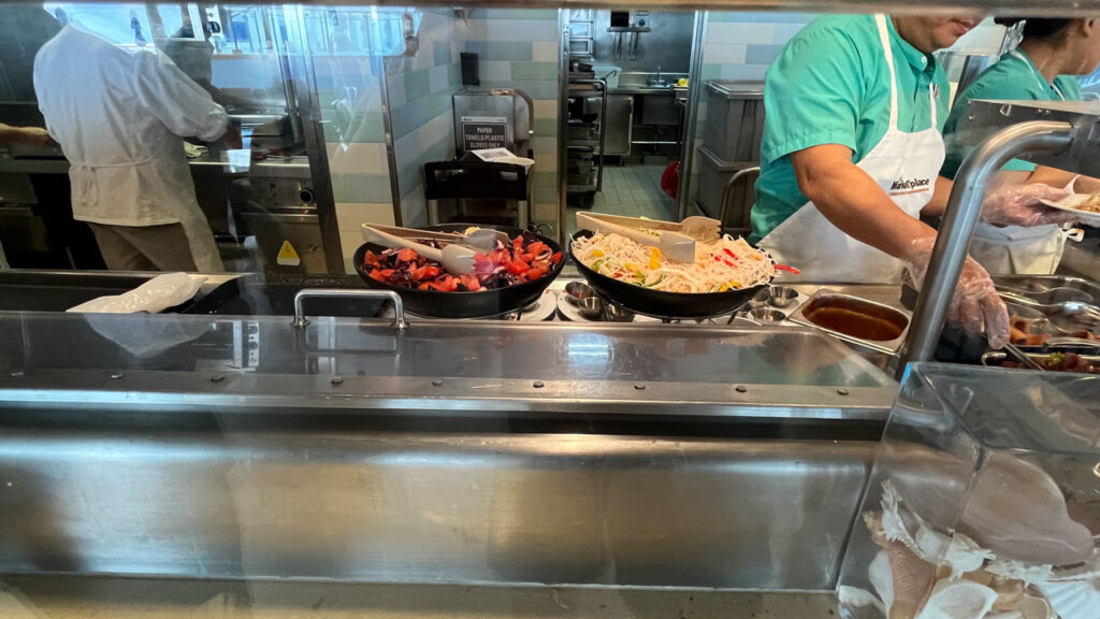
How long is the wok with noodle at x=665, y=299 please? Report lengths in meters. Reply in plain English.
In the real world, the longest dimension of the wok with noodle at x=665, y=299 is about 0.35 m.
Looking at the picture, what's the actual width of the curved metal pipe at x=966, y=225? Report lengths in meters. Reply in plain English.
The width of the curved metal pipe at x=966, y=225 is 0.05 m.
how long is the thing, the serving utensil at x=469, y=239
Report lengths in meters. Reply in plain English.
The overall length of the serving utensil at x=469, y=239 works out to 0.30 m.
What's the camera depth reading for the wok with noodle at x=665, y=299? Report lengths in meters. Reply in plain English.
From the viewpoint of this photo, the wok with noodle at x=665, y=299 is 1.26 m away.
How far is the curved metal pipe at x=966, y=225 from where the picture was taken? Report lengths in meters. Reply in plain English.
In this image, the depth of the curved metal pipe at x=966, y=225 is roughly 0.98 m.
